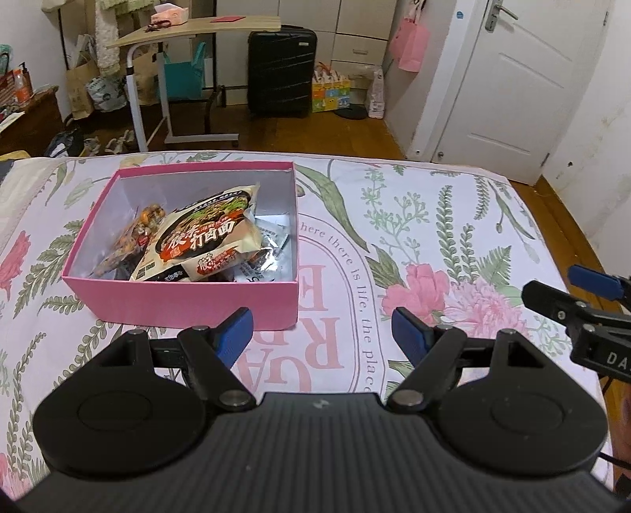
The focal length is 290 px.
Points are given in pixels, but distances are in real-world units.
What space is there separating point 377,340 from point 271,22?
101.0cm

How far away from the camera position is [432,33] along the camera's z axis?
3.473ft

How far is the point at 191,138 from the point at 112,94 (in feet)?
2.02

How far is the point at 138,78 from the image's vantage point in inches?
44.64

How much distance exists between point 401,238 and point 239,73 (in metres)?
1.56

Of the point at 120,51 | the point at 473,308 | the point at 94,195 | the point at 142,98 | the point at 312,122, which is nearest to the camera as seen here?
the point at 473,308

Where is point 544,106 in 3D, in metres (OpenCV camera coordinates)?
(1.265, -0.767, 1.142)

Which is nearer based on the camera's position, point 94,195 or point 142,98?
point 94,195

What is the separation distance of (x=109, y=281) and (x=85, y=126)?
178.3cm

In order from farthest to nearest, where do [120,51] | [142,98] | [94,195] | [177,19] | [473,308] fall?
[142,98] > [120,51] > [177,19] > [94,195] > [473,308]

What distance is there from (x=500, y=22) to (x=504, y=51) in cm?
15.7

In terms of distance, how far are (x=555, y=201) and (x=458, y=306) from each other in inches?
65.65

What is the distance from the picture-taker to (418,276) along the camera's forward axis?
43.5cm

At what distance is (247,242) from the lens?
0.28 metres

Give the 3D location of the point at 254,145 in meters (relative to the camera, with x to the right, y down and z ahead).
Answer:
(-0.322, -0.494, 1.403)

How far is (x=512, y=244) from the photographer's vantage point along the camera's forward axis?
50.2cm

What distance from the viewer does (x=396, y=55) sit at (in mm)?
1332

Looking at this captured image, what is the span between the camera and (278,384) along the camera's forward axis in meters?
0.31

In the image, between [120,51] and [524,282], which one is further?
[120,51]

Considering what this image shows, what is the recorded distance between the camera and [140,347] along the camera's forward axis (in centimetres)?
7.8

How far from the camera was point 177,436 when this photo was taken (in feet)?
0.14

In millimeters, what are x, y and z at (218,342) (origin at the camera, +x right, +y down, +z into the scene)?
(-38, 38, 103)

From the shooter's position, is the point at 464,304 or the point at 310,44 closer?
the point at 464,304
